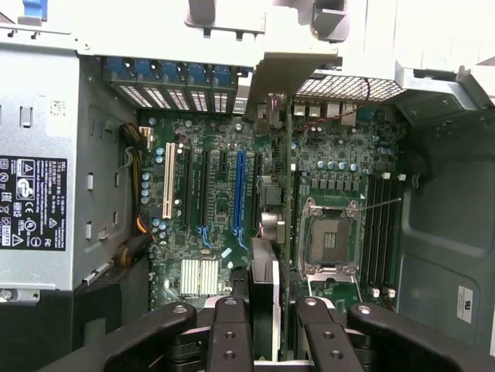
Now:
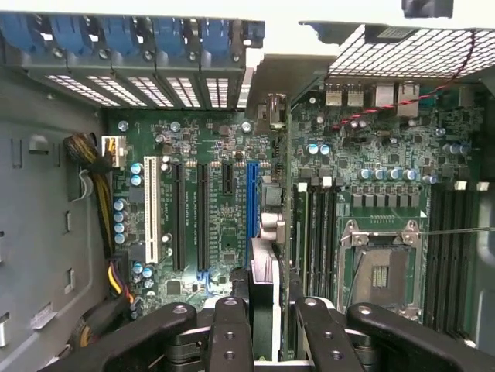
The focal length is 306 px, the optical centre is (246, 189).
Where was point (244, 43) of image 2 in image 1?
[238, 74]
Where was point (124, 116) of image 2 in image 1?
[152, 115]
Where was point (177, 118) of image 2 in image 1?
[190, 118]
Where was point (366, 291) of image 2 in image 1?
[320, 251]
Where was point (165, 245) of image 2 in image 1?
[175, 207]
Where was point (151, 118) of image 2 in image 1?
[172, 117]
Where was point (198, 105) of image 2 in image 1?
[206, 109]
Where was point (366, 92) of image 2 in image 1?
[322, 107]
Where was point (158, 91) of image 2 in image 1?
[182, 99]
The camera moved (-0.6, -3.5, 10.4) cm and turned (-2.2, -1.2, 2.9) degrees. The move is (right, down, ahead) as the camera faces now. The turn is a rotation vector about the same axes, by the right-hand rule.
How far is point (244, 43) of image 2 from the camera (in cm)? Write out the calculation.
In image 1: (238, 74)
Lens distortion: small
Corrected for the turn = (238, 74) rotated by (2.2, 1.2, -2.9) degrees = (238, 61)
Disparity in y = 61 - 43 = 18 px
Pixels from centre = 61 - 189 = -128 px
Depth = (focal length × move down - pixels from centre × move ahead) / disparity = (306 × (-3.5) - (-128) × 10.4) / 18 = (-1071 - (-1331.2)) / 18 = 260.2 / 18 = 14.5 cm
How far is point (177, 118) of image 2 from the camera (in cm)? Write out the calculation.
In image 1: (190, 118)
Lens distortion: small
Corrected for the turn = (190, 118) rotated by (2.2, 1.2, -2.9) degrees = (192, 109)
Disparity in x = 192 - 177 = 15 px
Pixels from centre = 192 - 246 = -54 px
Depth = (focal length × move right - pixels from centre × move ahead) / disparity = (306 × (-0.6) - (-54) × 10.4) / 15 = (-183.6 - (-561.6)) / 15 = 378 / 15 = 25.2 cm
